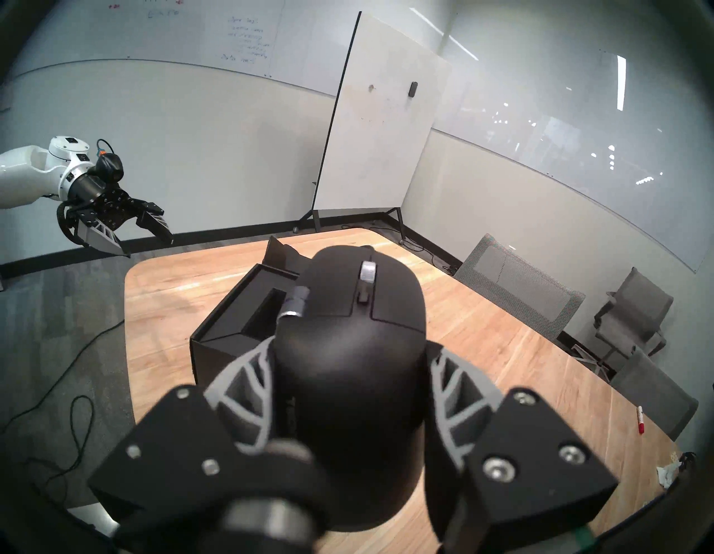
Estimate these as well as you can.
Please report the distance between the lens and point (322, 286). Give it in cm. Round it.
That's 11 cm.
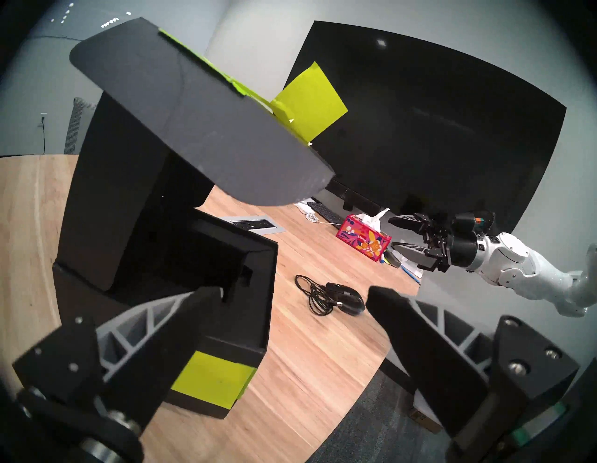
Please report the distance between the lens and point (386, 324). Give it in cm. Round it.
That's 9 cm.
